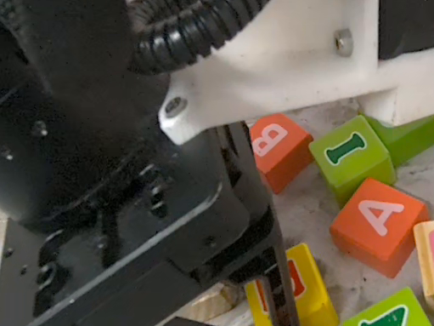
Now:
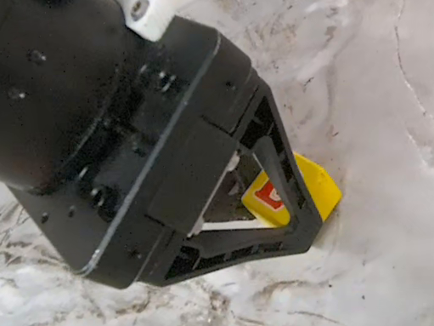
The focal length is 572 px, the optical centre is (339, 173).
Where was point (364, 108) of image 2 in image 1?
out of view
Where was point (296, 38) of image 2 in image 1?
out of view
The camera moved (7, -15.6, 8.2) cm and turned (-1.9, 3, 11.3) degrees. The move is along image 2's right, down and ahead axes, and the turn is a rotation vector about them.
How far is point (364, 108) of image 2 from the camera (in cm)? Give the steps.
Same point in image 1: out of view, so can't triangulate
Estimated depth ≈ 26.8 cm
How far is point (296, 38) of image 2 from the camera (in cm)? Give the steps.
Same point in image 1: out of view, so can't triangulate
Estimated depth ≈ 30.9 cm
